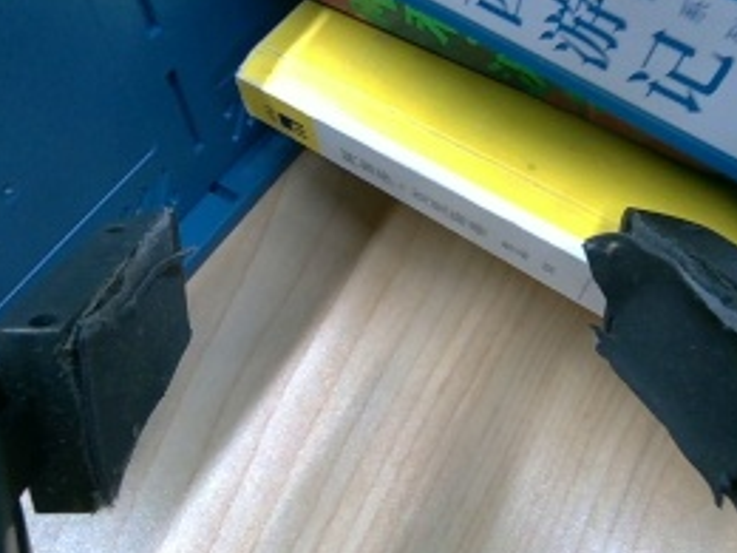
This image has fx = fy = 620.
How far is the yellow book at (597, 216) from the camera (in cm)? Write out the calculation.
Real size ≈ 2.8 cm
Edges: (563, 293), (630, 143)
Apparent size = √((630 - 563)² + (293 - 143)²) = 164 px
Depth = focal length · real size / apparent size = 620 · 2.8 / 164 = 10.6 cm
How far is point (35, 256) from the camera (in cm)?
12.3
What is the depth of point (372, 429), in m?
0.139
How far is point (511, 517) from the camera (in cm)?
12.9
